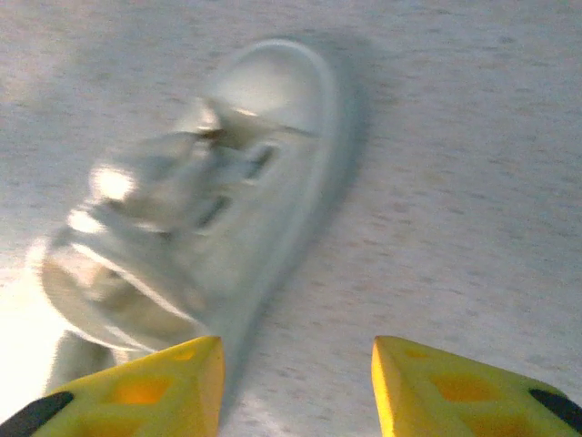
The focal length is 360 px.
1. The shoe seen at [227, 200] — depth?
Looks like 0.158 m.
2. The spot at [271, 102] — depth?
Looks like 0.162 m.
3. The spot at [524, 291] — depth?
Looks like 0.176 m.
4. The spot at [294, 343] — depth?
Looks like 0.201 m.
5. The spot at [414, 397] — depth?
Looks like 0.063 m.
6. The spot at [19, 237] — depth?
Looks like 0.256 m.
